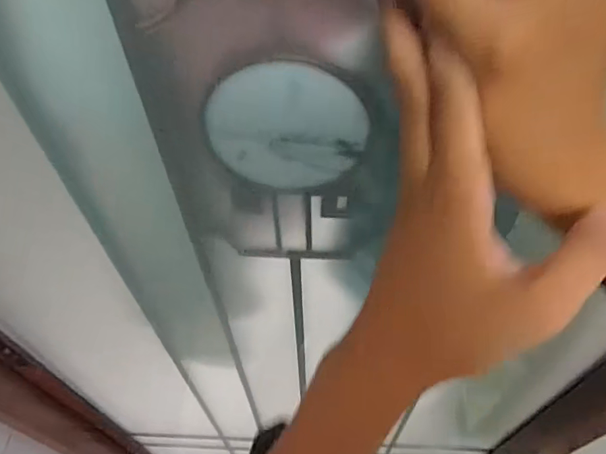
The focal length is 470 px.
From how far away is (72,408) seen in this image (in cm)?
74.1

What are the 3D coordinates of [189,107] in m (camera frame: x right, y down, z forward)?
(-0.067, -0.071, 0.280)

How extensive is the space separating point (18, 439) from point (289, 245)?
546 millimetres

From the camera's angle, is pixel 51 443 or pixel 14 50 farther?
pixel 51 443

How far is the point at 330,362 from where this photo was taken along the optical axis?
0.228 meters

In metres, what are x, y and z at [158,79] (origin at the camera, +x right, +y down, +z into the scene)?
(-0.081, -0.082, 0.263)

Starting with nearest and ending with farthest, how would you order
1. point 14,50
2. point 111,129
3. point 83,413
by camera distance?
1. point 14,50
2. point 111,129
3. point 83,413

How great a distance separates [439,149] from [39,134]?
24.7cm

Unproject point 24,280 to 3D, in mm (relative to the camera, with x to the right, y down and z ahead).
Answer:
(-381, 73, 647)

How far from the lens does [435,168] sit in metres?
0.198

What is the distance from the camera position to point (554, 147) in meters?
0.202

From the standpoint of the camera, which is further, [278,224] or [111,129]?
[278,224]

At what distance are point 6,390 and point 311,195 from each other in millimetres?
565

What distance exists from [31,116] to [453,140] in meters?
0.249

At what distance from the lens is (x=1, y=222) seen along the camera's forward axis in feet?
1.956

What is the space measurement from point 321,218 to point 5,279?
49.2cm

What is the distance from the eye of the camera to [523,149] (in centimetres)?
20.2

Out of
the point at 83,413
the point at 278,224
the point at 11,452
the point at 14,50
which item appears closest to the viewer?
the point at 14,50

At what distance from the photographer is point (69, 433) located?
0.725 metres

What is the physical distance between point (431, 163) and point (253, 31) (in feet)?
0.391

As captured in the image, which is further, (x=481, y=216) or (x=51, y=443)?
(x=51, y=443)

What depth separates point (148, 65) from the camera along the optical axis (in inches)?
10.08

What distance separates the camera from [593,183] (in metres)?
0.202
